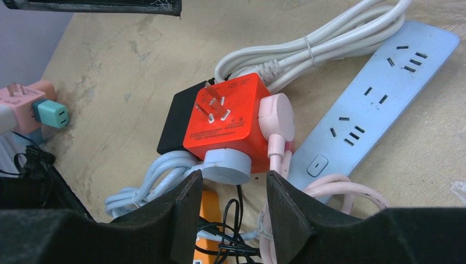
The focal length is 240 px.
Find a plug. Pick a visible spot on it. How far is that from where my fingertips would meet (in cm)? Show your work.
Where the fingertips would meet: pixel (234, 178), depth ≈ 14.8 cm
Plug: pixel (50, 111), depth ≈ 40.5 cm
Ahead = object depth − fingertip depth = 40.5 − 14.8 = 25.7 cm
Right of the fingertips ≈ -31.9 cm
Down from the fingertips ≈ -6.8 cm
Straight-line distance = √(ahead² + right² + down²) = √(25.7² + (-31.9)² + (-6.8)²) = 41.5 cm
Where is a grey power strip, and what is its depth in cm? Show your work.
Pixel: (400, 69)
Edges: (348, 87), (391, 124)
Apparent size = √((391 − 348)² + (124 − 87)²) = 57 px
Real size ≈ 4.3 cm
Depth = focal length × real size / apparent size = 240 × 4.3 / 57 = 18.1 cm
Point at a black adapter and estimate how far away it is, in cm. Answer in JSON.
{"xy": [172, 137], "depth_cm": 21.1}
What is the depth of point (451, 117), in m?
0.18
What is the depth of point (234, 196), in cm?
24.5
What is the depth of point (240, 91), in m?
0.18
